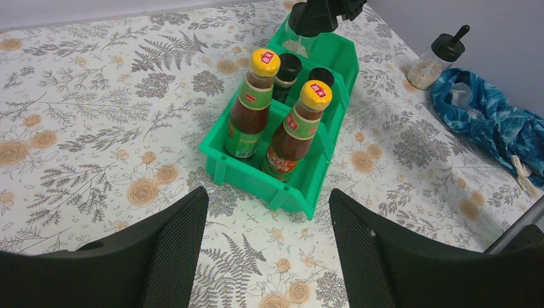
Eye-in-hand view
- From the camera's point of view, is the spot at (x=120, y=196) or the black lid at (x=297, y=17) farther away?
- Looks like the black lid at (x=297, y=17).
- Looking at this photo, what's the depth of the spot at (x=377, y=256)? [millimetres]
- 83 millimetres from the camera.
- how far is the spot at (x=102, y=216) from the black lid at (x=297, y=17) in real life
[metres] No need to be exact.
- 0.42 metres
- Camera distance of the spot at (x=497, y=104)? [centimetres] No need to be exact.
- It's 63 centimetres away.
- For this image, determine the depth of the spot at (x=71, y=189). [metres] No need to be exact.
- It's 0.36 metres away.
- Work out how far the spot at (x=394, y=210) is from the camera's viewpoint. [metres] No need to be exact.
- Close to 0.47 metres.
